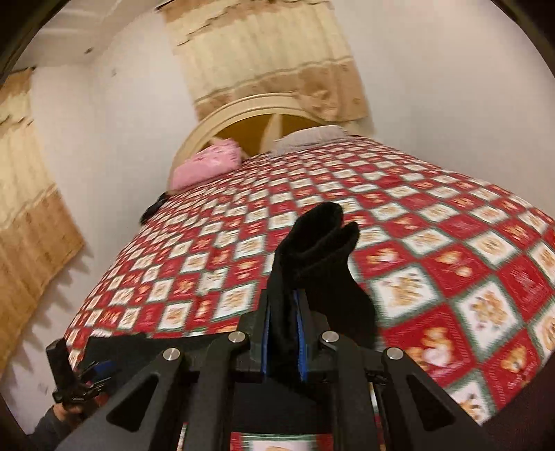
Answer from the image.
Question: Depth check: is the surface at x=333, y=149 in front of the surface at x=297, y=112 from the camera's point of view?
Answer: Yes

Question: Is the surface at x=374, y=90 in front of the surface at x=204, y=326, as seen from the camera?
Answer: No

Question: what's the real distance the surface at x=297, y=112 to the surface at x=326, y=133
Answer: Somewhere around 39 cm.

Question: How far back from the lens is the surface at x=274, y=80?
Answer: Its depth is about 148 cm.

Question: Please verify whether the lens is less than 90 cm from the surface at x=326, y=133.
Answer: No

Question: For this image, determine the depth of the surface at x=313, y=149.
Answer: I'd estimate 138 cm.

Question: Give an estimate of the distance between the surface at x=374, y=90 and the surface at x=313, y=149.
Answer: I'd say 95 cm.

